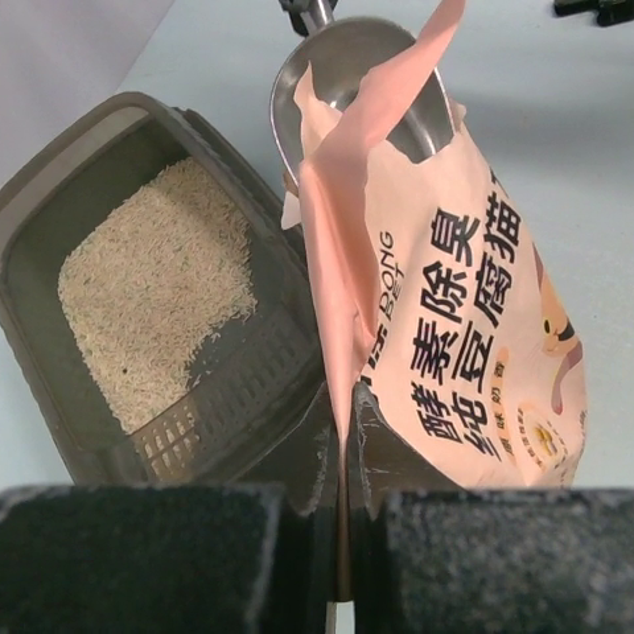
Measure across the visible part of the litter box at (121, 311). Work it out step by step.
Actual size ≈ 25.6 cm
Opposite edges: (17, 360), (293, 231)
Size in pixels = √((293 − 17)² + (360 − 231)²) = 305 px
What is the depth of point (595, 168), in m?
0.42
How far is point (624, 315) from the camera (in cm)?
38.0
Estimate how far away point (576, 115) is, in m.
0.44
